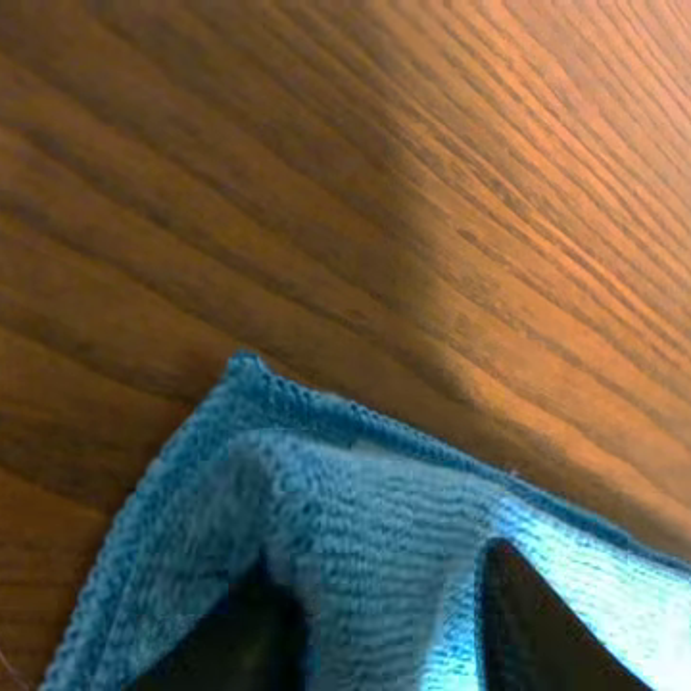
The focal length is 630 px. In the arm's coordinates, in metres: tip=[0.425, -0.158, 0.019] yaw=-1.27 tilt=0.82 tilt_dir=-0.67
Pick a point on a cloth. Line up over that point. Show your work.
Cloth: pixel (294, 480)
Going straight down, the gripper lands at: (380, 567)
Error right in the image: about -0.015 m
Error up in the image: about 0.016 m
Image right, in the arm's axes = (cos(yaw), sin(yaw)) = (cos(-1.27), sin(-1.27)) = (0.296, -0.955)
Image up, in the arm's axes = (-sin(yaw), cos(yaw)) = (0.955, 0.296)
Move = error right * image right + error up * image up = -0.015 * (0.296, -0.955) + 0.016 * (0.955, 0.296) = (0.011, 0.019) m
Goal = tip + move = (0.425, -0.158) + (0.011, 0.019) = (0.436, -0.139) m
Length of the move = sqrt(0.011^2 + 0.019^2) = 0.022 m
Already lined up (within 0.02 m)? 0.022 >= 0.02, so no
